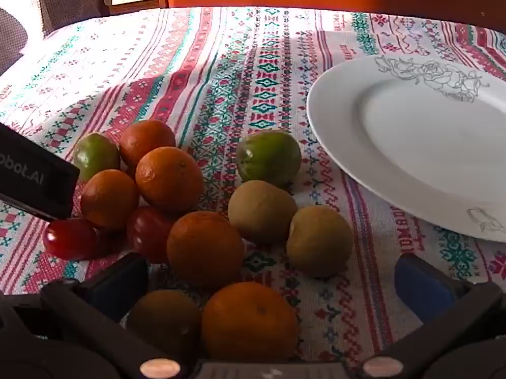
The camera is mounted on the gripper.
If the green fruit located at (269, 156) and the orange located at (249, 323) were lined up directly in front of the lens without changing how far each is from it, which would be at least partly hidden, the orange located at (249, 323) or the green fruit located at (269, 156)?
The green fruit

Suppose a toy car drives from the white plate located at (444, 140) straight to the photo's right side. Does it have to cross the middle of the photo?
No

